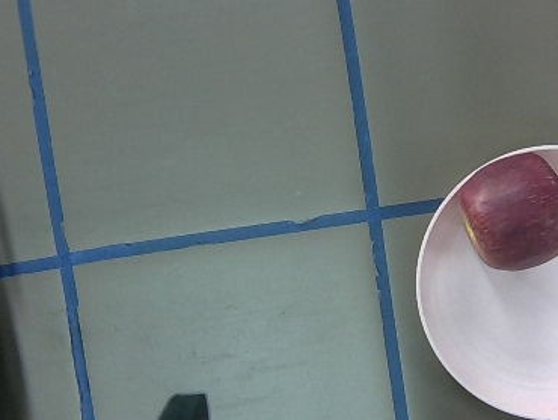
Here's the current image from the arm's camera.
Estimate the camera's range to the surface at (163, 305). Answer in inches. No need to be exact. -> That's 22 in.
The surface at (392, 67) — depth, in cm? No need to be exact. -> About 52 cm.
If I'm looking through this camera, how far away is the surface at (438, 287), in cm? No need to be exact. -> It's about 50 cm away.
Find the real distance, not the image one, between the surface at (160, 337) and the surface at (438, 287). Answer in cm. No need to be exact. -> ~21 cm
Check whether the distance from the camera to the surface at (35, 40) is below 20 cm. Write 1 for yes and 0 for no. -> 0
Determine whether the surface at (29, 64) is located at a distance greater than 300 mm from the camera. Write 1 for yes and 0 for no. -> 1
